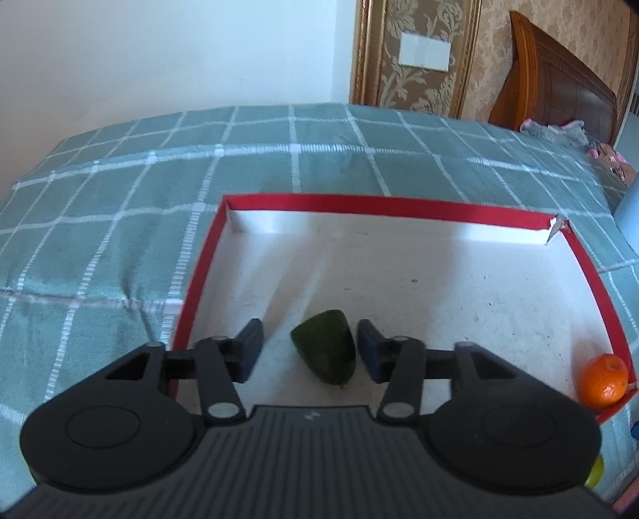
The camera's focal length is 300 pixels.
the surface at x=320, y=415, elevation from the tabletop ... 9.2 cm.
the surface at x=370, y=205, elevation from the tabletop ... 2.7 cm.
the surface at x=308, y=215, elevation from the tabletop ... 1.7 cm.
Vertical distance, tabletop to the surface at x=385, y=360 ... 6.5 cm.
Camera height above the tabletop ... 16.0 cm.
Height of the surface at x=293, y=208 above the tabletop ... 2.3 cm.
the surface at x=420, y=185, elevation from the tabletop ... 0.0 cm.
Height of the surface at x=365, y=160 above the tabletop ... 0.0 cm.
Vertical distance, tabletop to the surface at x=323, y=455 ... 9.8 cm.
